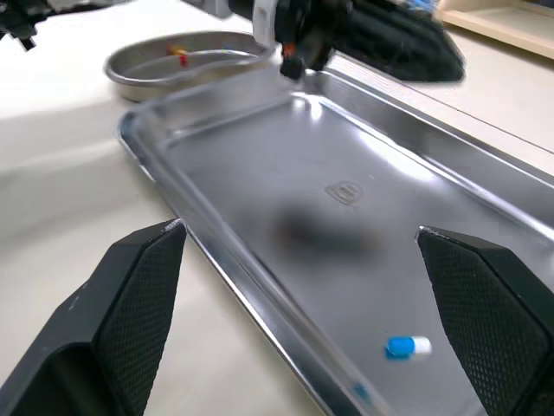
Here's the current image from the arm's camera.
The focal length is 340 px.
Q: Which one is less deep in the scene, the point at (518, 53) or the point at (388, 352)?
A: point at (388, 352)
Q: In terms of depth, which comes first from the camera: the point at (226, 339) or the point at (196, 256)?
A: point at (226, 339)
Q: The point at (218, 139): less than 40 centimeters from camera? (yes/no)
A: Yes
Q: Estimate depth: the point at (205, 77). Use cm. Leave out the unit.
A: 32.3
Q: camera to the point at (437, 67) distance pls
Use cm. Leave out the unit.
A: 17.7
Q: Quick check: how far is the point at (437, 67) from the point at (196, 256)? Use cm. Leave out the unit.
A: 16.7
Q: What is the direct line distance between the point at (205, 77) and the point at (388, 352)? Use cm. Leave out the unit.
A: 28.3
